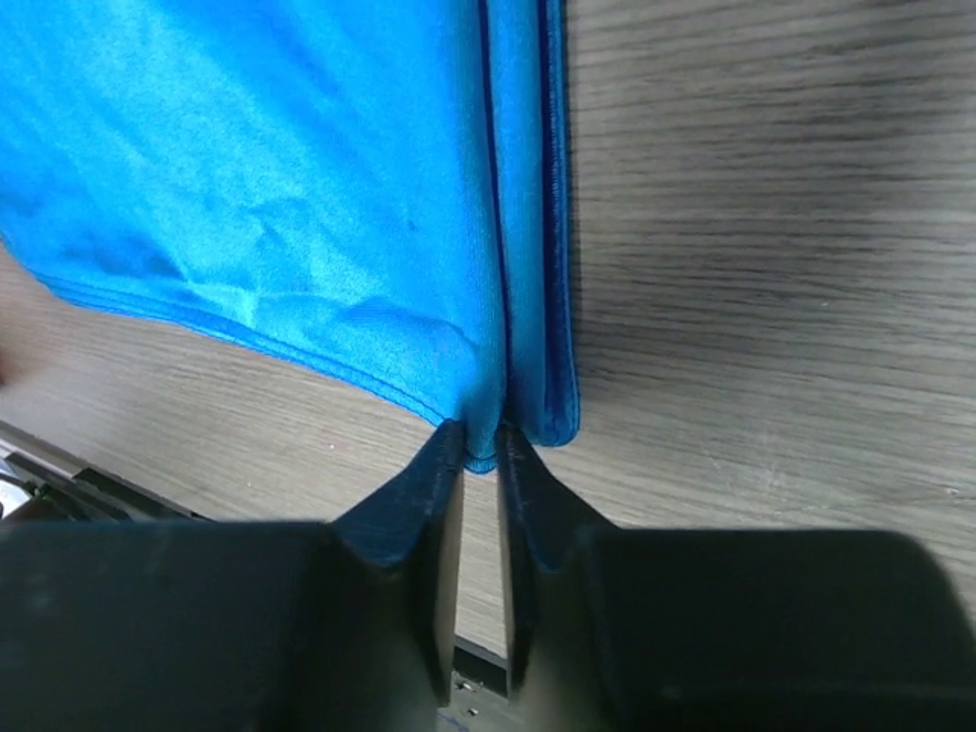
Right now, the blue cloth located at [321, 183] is 7 cm from the gripper tips.
